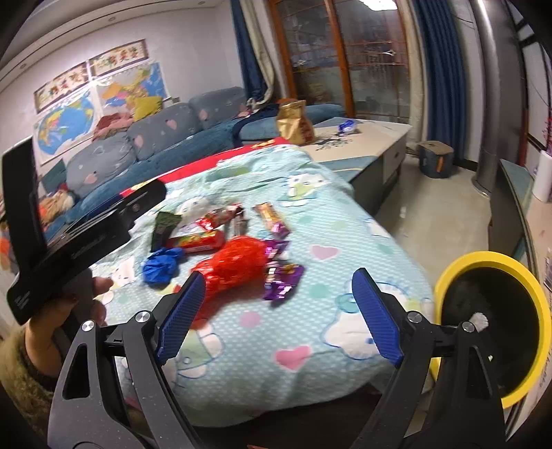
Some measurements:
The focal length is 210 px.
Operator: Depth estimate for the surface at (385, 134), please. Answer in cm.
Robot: Approx. 108.8 cm.
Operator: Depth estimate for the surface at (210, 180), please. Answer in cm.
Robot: Approx. 49.2 cm.
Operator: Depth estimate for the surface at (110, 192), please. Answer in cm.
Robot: Approx. 153.5 cm.
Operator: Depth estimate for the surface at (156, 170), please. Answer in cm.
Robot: Approx. 175.0 cm.
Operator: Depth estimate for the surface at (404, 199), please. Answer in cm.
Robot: Approx. 122.0 cm.
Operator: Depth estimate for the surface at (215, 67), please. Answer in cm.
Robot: Approx. 265.5 cm.
